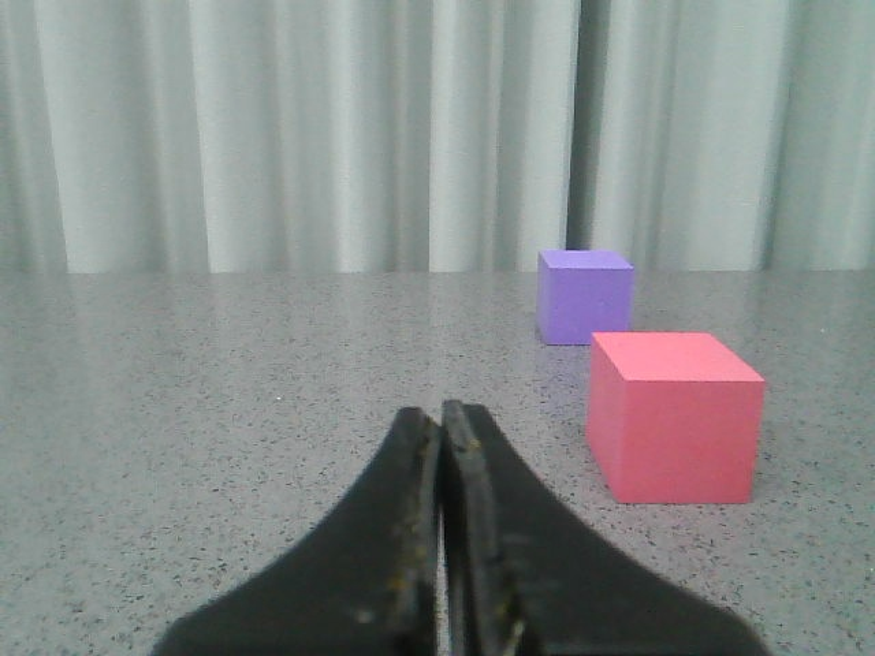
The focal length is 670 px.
Operator: Would the pinkish-red cube at (673, 416) survive a crop that discards the right half of the image? Format: JSON
Robot: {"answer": "no"}
Operator: To stretch a string straight from the camera to one object, which needs the longer string, the pinkish-red cube at (673, 416) or the purple cube at (584, 295)? Format: JSON
Robot: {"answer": "the purple cube"}
Operator: Would you be wrong to say the purple cube at (584, 295) is in neither the centre nor the left of the picture? Format: JSON
Robot: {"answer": "no"}
Operator: In image coordinates where y increases downward, which object has the smaller y value: the pinkish-red cube at (673, 416) or the purple cube at (584, 295)? Format: JSON
Robot: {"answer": "the purple cube"}
Operator: Reading the photo as a north-up map, which of the purple cube at (584, 295) or the pinkish-red cube at (673, 416) would you reach first when walking in from its northern edge? Format: JSON
Robot: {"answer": "the purple cube"}
Operator: Suppose a leash fixed at the camera lets a toy go as far as the pinkish-red cube at (673, 416) at most. Could the toy get to the purple cube at (584, 295)? Format: JSON
Robot: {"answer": "no"}
